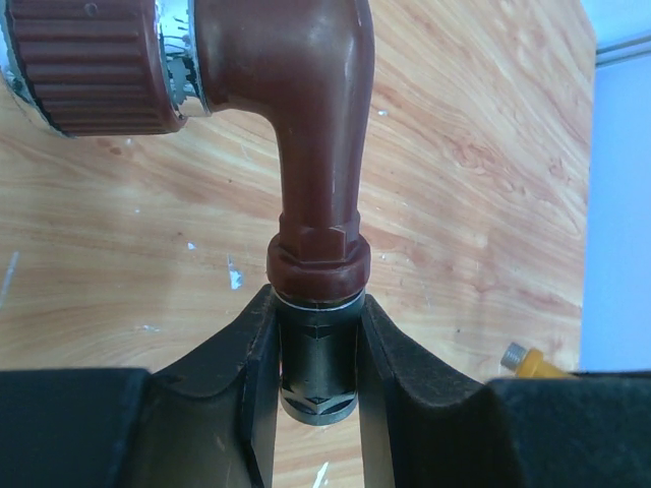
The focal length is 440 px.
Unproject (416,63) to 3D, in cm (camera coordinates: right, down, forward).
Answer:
(6.9, -13.6, 33.3)

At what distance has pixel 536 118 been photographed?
20.29 inches

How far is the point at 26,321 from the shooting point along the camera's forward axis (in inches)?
6.02

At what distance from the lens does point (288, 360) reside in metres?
0.116

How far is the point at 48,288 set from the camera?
0.158 metres

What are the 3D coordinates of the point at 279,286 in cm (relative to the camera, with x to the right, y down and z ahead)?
(-1.1, 1.0, 10.6)

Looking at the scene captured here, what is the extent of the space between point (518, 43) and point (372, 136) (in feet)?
0.969

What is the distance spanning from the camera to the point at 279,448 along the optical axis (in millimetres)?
235

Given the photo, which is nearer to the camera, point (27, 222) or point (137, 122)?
point (137, 122)

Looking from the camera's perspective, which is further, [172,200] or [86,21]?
[172,200]

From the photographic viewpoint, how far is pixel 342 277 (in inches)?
4.05

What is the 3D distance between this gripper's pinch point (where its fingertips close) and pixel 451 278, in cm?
24.4

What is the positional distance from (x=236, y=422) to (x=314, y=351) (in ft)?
0.164

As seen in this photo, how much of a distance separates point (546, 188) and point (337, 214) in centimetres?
52.0

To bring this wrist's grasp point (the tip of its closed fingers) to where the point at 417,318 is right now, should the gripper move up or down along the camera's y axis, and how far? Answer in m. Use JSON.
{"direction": "down", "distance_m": 0.036}

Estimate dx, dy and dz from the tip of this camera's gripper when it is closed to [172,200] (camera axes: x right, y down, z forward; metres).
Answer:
(-0.066, -0.039, 0.043)

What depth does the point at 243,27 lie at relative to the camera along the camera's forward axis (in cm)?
7.6

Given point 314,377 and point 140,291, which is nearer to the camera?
point 314,377

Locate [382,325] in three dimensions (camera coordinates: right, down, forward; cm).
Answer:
(1.4, 2.1, 11.1)

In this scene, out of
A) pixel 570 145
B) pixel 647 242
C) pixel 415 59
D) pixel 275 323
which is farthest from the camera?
pixel 647 242

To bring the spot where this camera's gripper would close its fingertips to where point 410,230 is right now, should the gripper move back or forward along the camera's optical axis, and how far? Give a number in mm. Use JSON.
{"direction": "forward", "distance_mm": 177}

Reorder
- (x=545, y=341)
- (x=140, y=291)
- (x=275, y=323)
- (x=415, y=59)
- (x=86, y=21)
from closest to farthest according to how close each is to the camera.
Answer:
(x=86, y=21)
(x=275, y=323)
(x=140, y=291)
(x=415, y=59)
(x=545, y=341)

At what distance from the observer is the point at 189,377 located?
7.6cm

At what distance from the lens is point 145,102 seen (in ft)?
0.257

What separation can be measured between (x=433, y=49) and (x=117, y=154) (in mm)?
272

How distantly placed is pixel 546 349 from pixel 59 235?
551 millimetres

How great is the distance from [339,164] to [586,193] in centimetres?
70.4
